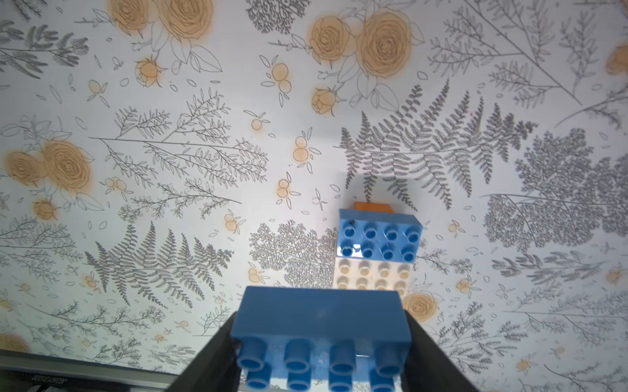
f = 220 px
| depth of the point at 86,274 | 9.3 inches. |
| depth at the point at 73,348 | 10.7 inches. |
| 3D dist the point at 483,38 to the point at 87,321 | 18.5 inches. |
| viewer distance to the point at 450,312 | 9.4 inches. |
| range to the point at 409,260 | 6.7 inches. |
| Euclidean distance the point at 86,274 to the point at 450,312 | 15.5 inches. |
